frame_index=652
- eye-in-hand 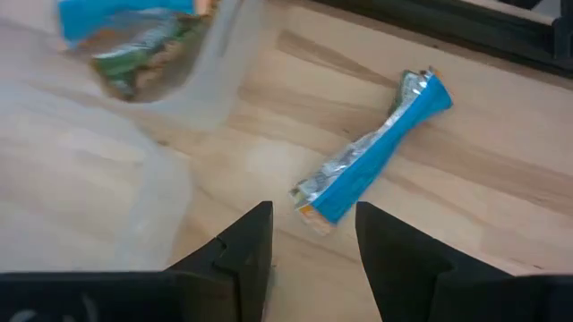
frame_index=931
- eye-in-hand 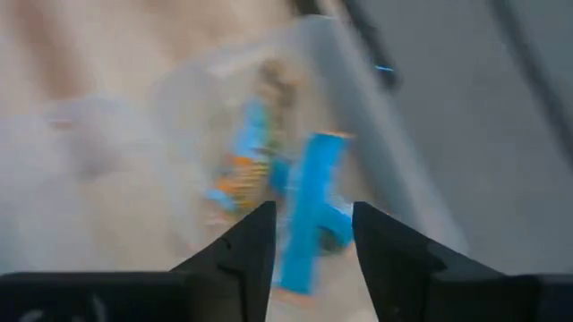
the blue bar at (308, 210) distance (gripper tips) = 0.103 m
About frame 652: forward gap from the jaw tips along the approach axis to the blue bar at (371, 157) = 0.085 m
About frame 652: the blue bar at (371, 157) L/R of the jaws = right
